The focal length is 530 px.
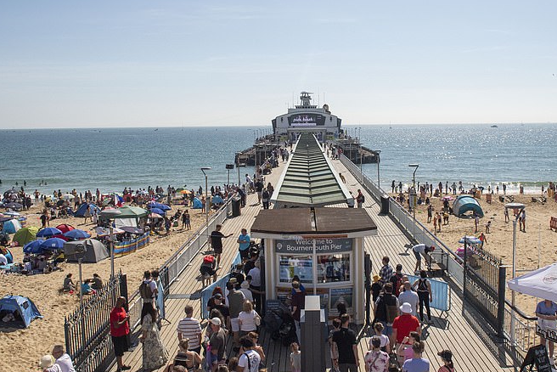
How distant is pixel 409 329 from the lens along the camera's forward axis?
7.97 metres

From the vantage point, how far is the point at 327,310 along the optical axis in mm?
10176

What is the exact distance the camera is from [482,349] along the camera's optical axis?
31.1ft

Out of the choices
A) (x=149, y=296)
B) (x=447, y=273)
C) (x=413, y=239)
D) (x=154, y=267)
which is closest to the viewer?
(x=149, y=296)

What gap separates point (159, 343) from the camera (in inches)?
363

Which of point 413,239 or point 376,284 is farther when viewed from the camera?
point 413,239

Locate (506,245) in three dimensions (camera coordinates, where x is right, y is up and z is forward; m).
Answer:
(11.56, -3.01, 25.99)

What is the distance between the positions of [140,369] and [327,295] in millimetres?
3523

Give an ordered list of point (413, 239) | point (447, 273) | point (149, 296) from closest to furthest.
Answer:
point (149, 296) → point (447, 273) → point (413, 239)

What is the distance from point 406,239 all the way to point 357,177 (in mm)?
16005

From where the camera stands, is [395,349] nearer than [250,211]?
Yes

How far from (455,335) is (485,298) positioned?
1.04 meters

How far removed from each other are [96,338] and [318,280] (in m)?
3.98

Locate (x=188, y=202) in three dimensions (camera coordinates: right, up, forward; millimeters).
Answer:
(-8035, -1468, 48230)

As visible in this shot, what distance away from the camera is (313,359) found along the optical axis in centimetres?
720

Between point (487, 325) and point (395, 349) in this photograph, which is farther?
point (487, 325)

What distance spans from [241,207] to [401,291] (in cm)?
1588

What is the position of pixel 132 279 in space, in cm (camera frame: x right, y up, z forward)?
(-571, -369, 2155)

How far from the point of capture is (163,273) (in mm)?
13375

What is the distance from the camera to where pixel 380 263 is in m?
15.3

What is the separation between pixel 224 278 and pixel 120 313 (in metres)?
3.09

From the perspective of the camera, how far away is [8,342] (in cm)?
1533

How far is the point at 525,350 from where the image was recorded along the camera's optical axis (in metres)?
9.45
